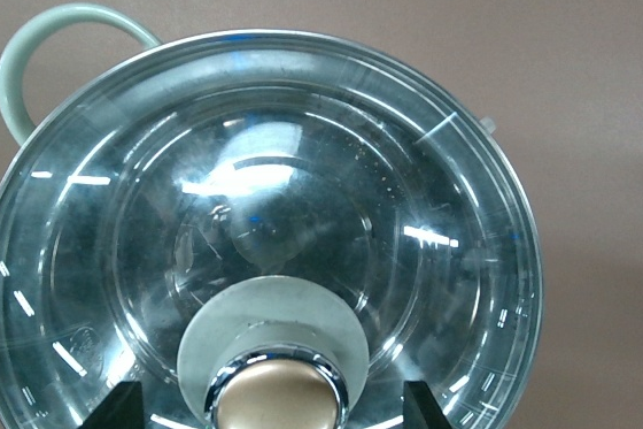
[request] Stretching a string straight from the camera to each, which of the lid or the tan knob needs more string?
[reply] The lid
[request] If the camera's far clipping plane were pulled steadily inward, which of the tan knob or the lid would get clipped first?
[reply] The lid
